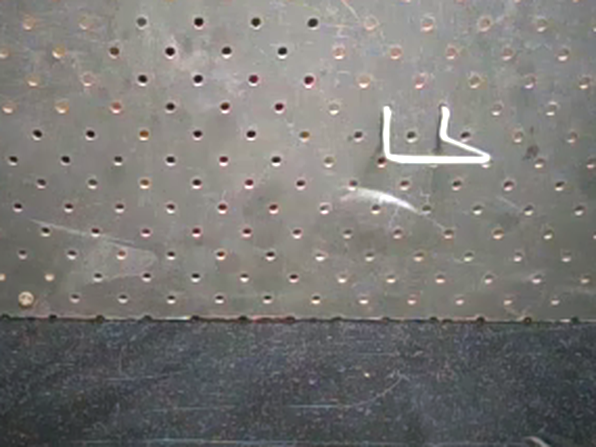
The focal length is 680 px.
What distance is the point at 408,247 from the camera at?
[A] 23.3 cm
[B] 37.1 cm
B
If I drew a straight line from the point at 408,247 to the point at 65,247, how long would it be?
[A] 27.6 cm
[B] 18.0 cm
B
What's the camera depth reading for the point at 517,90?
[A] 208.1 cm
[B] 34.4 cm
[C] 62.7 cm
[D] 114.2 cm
B
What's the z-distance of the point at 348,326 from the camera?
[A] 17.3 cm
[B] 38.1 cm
B
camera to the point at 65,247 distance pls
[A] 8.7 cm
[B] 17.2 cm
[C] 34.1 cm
C
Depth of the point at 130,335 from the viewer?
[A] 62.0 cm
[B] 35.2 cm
B
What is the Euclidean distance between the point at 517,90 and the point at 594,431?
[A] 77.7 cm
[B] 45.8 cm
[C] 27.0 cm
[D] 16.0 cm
D
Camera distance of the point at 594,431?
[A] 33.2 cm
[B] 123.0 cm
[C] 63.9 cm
A
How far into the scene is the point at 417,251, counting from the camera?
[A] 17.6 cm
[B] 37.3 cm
B
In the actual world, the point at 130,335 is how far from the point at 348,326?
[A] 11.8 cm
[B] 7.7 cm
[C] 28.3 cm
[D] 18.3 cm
A
